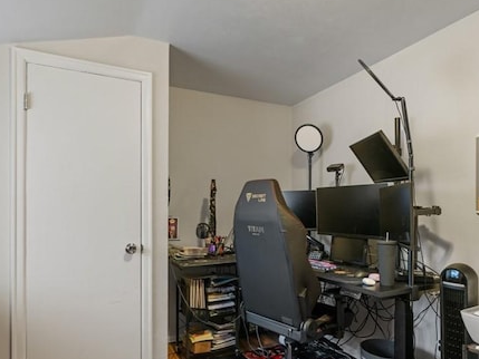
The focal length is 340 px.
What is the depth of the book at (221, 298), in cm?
272.0
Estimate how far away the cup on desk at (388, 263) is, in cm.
182.2
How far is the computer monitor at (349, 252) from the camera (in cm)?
249.2
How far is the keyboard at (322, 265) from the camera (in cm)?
232.2
